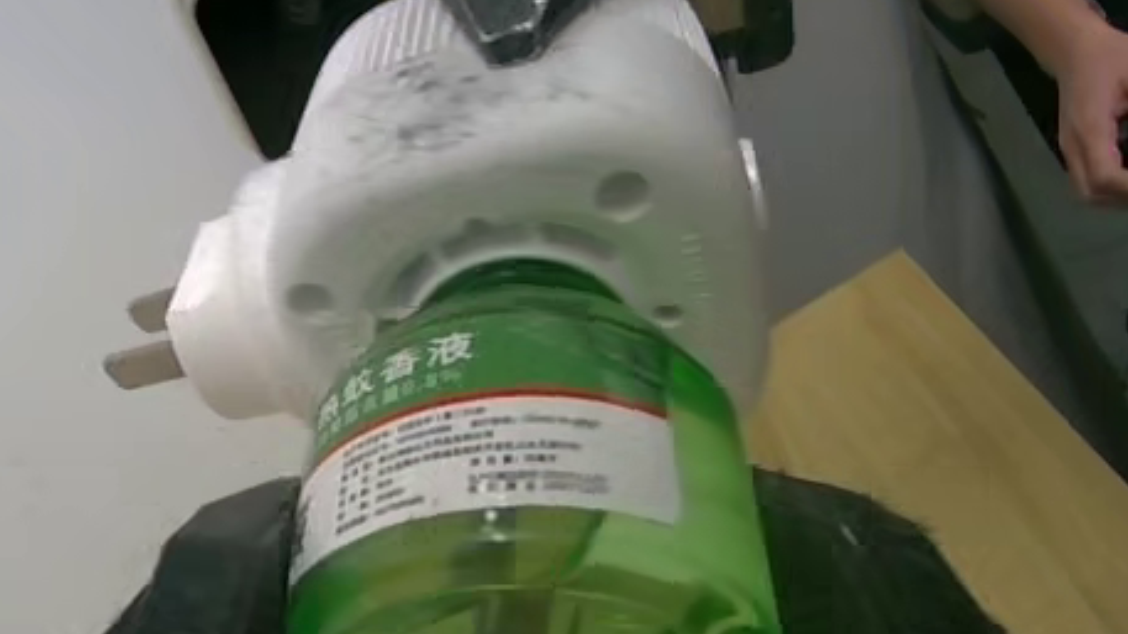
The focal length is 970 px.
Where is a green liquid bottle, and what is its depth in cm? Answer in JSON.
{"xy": [531, 576], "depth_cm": 7.0}
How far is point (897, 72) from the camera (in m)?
0.84
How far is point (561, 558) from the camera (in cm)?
6.9
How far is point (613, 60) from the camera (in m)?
0.09
